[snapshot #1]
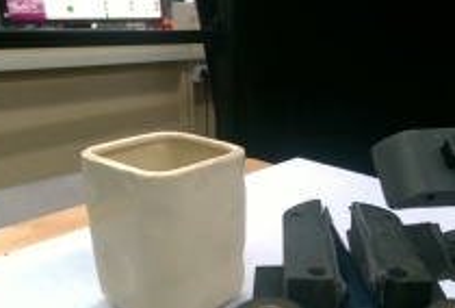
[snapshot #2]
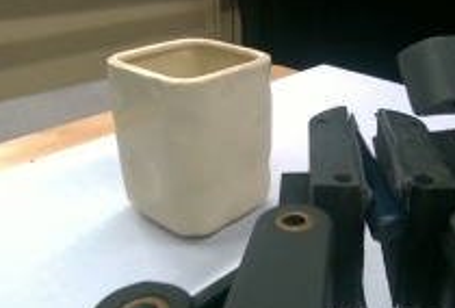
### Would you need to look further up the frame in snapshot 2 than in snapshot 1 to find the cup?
yes

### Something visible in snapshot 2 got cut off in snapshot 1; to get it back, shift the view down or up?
down

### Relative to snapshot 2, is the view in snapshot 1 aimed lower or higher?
higher

